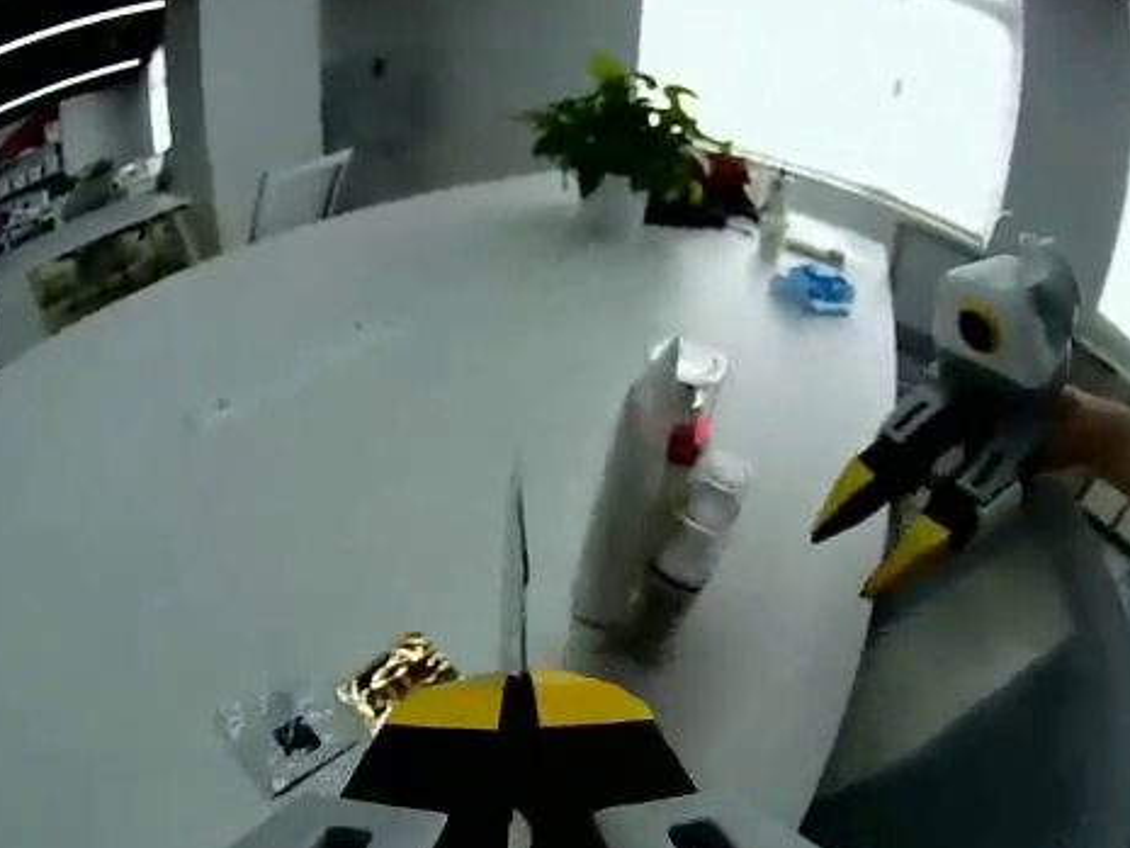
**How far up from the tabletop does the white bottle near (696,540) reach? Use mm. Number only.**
119

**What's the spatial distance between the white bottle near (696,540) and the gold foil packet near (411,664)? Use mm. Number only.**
173

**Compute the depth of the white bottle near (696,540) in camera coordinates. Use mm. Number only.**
210

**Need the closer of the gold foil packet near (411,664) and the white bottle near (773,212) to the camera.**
gold foil packet

